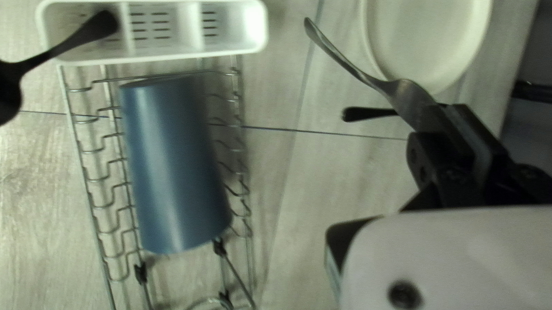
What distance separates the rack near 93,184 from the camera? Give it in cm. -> About 36.5 centimetres from the camera.
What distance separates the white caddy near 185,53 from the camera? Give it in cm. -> About 28.5 centimetres from the camera.
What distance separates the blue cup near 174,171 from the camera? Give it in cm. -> About 30.8 centimetres from the camera.
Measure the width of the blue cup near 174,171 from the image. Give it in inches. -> About 2.9 inches across.
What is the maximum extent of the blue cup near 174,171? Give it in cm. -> Around 15.1 centimetres, longest side.
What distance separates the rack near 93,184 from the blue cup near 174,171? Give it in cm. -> The distance is about 11.8 centimetres.
